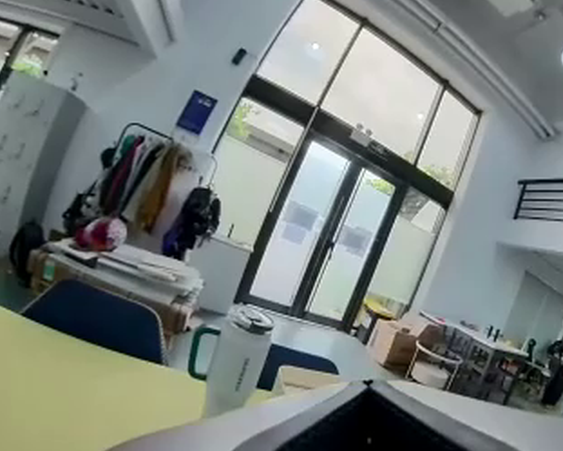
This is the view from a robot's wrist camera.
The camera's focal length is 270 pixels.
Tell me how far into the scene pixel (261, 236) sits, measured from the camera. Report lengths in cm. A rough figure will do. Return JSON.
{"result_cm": 358}
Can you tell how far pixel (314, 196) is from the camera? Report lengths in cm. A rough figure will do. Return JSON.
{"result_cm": 368}
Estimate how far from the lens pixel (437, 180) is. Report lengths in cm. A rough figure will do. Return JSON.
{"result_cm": 390}
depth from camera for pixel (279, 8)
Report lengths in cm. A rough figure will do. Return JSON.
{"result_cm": 320}
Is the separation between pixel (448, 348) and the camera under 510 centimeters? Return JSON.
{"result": true}
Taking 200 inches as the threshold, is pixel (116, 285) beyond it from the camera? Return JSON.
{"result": false}
